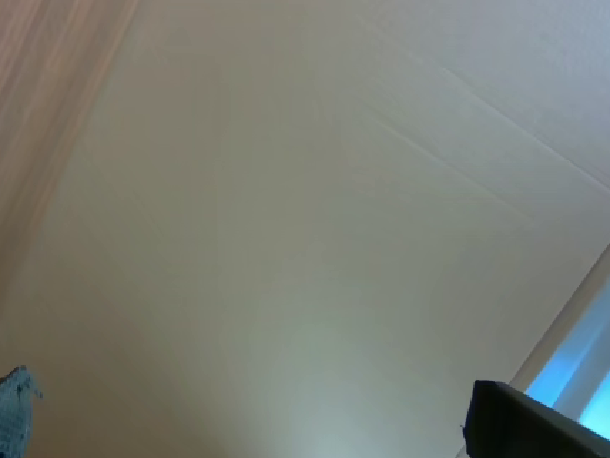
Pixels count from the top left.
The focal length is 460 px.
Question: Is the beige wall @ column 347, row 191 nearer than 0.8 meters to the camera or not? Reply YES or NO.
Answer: YES

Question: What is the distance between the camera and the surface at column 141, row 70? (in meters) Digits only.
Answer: 0.548

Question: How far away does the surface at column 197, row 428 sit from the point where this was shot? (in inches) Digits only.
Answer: 25.6

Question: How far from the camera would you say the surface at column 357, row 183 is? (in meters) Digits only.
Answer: 0.615

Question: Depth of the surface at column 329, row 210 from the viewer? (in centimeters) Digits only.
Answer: 61.9

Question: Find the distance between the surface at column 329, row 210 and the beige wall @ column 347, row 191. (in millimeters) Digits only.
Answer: 33

